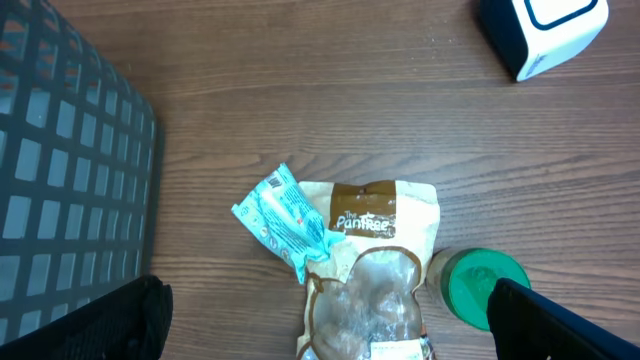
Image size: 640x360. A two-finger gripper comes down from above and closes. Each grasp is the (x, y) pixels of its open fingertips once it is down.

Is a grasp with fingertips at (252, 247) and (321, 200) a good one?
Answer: Yes

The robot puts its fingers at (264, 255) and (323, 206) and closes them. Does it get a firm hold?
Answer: Yes

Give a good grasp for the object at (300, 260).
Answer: [[255, 251], [319, 195]]

